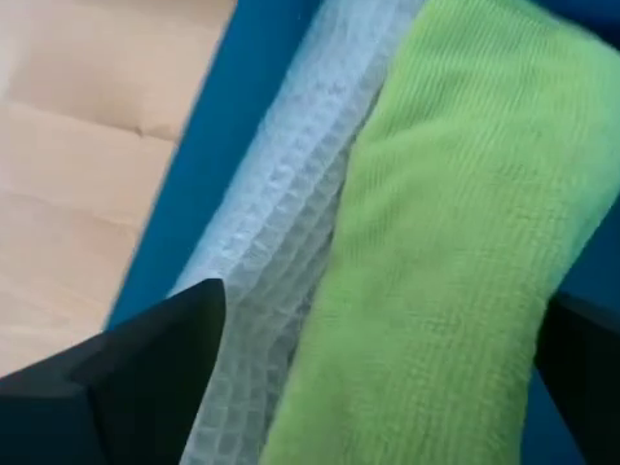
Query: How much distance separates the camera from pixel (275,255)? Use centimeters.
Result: 12.4cm
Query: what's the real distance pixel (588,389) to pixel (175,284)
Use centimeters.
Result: 11.5cm
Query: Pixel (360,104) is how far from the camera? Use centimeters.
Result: 13.3cm
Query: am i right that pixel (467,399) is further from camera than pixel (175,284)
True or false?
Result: false
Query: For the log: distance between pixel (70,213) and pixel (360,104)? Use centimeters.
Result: 16.1cm
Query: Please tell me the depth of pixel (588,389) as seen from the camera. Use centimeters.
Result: 8.6cm
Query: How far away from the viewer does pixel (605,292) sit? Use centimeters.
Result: 15.5cm
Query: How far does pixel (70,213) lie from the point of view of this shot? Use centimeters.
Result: 21.6cm
